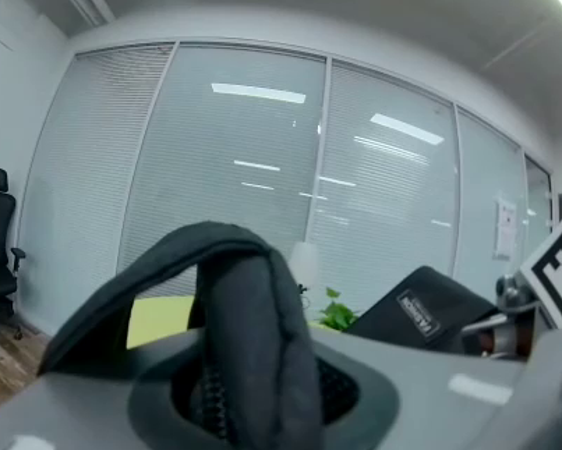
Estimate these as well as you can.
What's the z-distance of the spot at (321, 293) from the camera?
1.104 m
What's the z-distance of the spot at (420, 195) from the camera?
1.188 m
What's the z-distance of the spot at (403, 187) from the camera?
1.176 m
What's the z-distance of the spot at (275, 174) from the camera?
1.104 m
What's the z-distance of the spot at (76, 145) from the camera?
0.966 m
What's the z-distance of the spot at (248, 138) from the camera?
1.095 m
